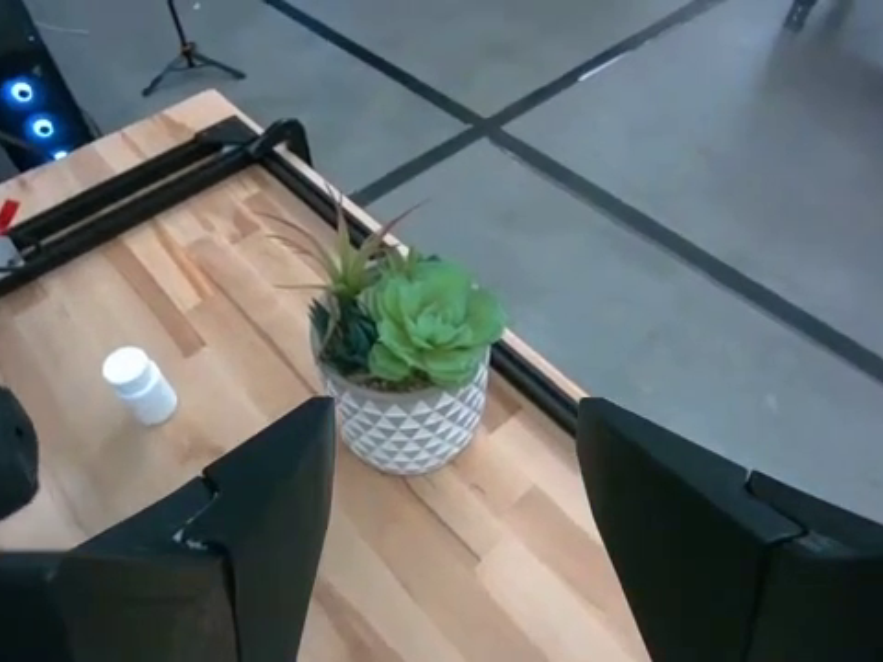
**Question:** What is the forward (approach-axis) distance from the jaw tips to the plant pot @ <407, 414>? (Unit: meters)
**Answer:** Roughly 0.266m.

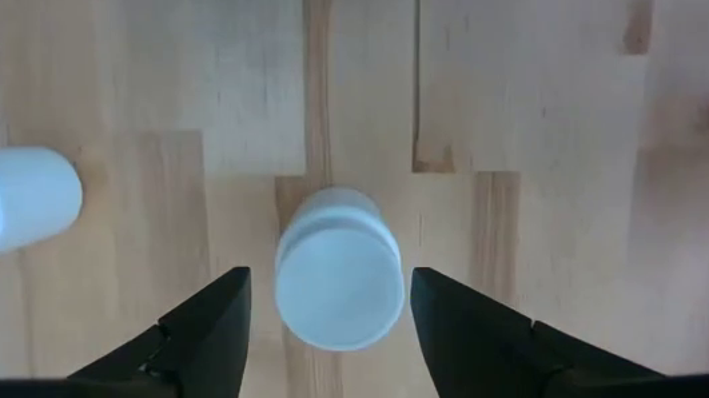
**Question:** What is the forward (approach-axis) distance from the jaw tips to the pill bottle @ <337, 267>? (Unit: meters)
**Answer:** Roughly 0.007m.

